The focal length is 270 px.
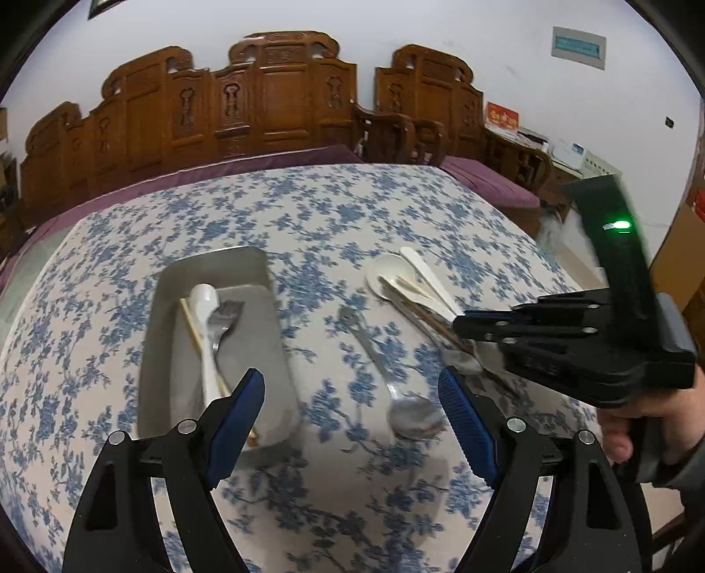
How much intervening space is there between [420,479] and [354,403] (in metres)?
0.086

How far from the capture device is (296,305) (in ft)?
0.957

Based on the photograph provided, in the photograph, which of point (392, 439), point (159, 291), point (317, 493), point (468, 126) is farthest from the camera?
point (468, 126)

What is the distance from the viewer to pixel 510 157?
3.699ft

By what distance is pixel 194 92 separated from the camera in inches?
31.68

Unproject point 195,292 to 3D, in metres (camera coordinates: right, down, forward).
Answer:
(-0.173, -0.008, 0.265)

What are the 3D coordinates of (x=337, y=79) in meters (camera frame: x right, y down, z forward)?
(-0.069, -1.051, 0.980)

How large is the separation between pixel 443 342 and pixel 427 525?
0.181m

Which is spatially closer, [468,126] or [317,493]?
[317,493]

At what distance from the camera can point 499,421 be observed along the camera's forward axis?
0.237 ft

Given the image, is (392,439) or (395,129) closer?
(392,439)

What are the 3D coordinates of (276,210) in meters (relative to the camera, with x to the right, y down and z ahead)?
(-0.131, -0.155, 0.442)

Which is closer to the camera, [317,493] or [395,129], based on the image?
[317,493]

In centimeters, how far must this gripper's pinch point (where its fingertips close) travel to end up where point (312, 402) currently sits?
10.5

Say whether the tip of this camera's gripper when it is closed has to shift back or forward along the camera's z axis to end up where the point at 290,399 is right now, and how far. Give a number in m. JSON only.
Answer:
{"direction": "forward", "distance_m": 0.084}

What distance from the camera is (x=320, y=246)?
373 millimetres

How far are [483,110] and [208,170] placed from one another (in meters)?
1.569

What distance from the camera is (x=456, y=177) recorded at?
906mm

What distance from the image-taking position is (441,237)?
41.9 centimetres

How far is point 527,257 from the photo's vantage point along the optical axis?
1.368ft

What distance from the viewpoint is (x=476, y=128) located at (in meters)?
1.257

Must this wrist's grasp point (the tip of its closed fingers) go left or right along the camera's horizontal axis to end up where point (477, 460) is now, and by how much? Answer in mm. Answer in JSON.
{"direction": "right", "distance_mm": 39}

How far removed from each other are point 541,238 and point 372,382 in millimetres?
1732

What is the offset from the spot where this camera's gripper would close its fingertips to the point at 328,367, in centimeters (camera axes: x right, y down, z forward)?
(-2.2, 2.7, 11.1)

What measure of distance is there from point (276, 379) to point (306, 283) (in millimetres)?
128

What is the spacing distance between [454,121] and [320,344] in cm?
155.3

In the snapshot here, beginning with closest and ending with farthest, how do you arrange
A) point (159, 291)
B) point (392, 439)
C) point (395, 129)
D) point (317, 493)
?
point (317, 493) < point (392, 439) < point (159, 291) < point (395, 129)
